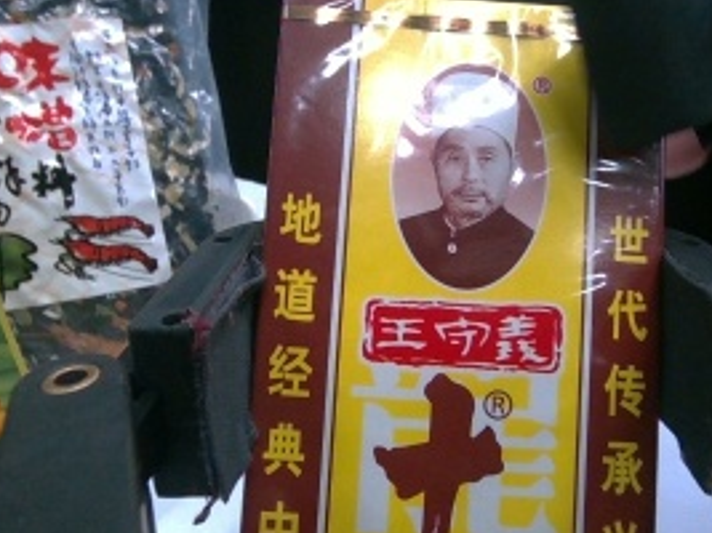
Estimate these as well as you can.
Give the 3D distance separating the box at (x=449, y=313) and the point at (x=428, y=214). Best guess: 0.5 inches.
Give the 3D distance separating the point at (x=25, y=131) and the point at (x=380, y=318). Best guess: 9.3 inches.
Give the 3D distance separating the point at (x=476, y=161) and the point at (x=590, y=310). Best guess: 1.0 inches.
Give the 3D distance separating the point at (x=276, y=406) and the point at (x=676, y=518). Best guess: 9.4 inches.
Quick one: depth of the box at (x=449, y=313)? Estimated at 2.9 inches.
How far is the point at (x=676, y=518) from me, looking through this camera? I'd estimate 9.4 inches.
